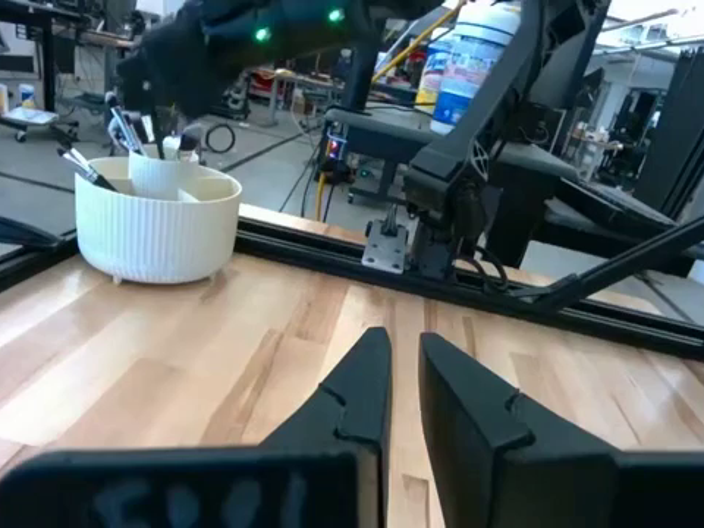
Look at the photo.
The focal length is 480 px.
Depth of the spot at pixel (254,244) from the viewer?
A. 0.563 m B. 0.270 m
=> A
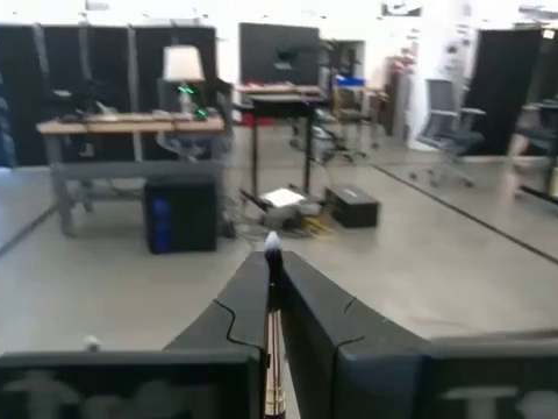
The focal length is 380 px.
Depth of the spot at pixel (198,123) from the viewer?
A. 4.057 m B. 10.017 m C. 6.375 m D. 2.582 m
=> D
